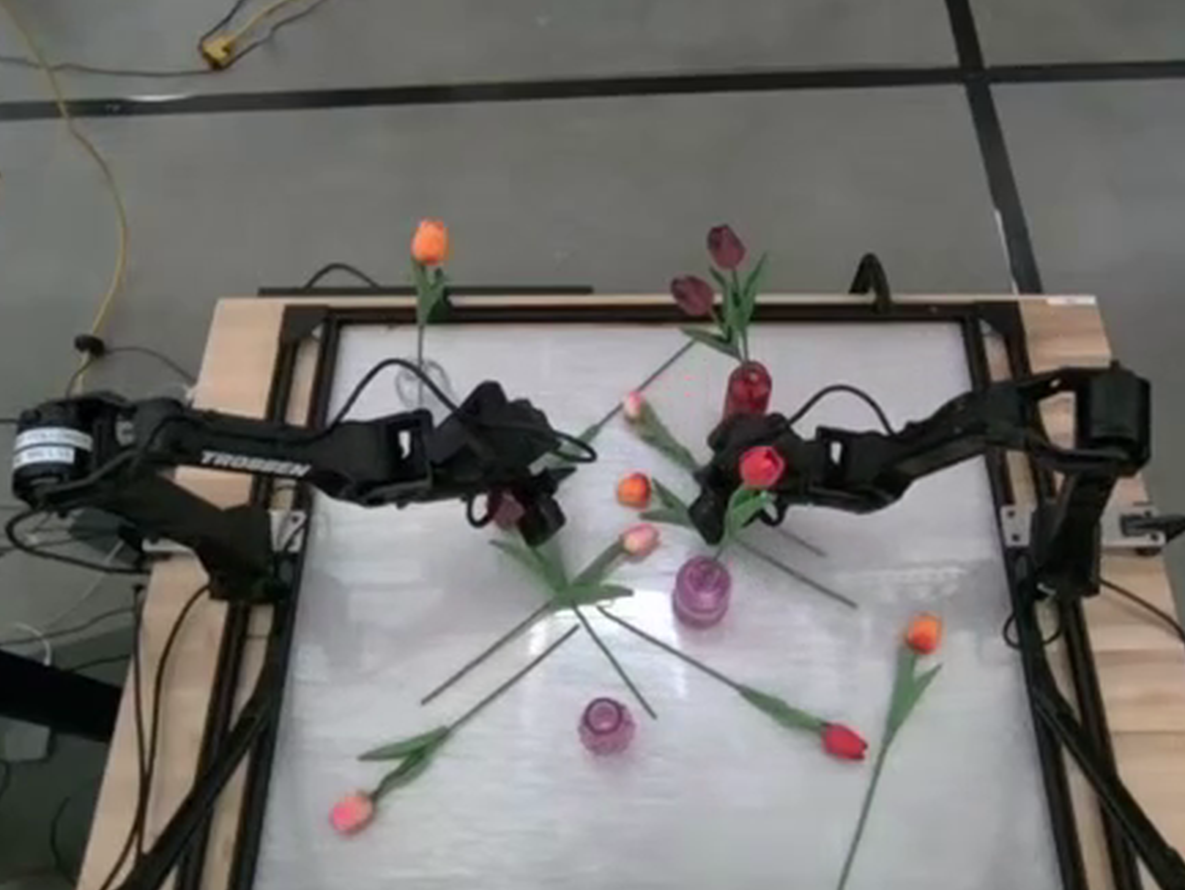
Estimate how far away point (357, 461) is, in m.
0.788
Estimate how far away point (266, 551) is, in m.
0.918
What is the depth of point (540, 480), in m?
0.931
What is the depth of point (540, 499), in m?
0.906
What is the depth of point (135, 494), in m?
0.756
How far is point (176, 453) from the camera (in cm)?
68.8
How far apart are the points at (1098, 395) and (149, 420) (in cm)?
75.8
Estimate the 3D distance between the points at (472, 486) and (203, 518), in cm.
25.9
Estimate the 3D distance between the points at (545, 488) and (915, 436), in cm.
37.9
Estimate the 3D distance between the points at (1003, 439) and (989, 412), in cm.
2.6
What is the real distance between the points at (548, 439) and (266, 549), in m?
0.324
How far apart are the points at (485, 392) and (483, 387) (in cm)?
0.7
